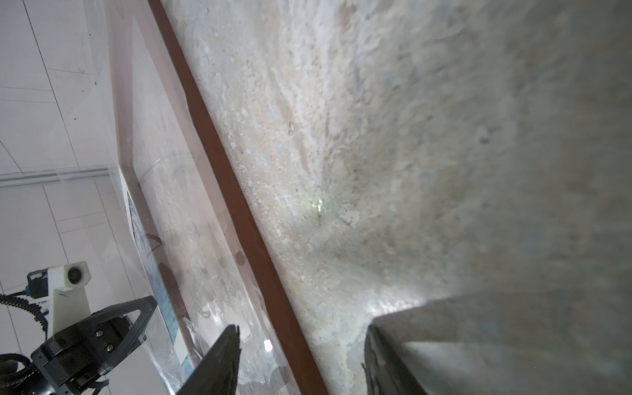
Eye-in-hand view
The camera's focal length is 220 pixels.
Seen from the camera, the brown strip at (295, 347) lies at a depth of 5.1 inches.
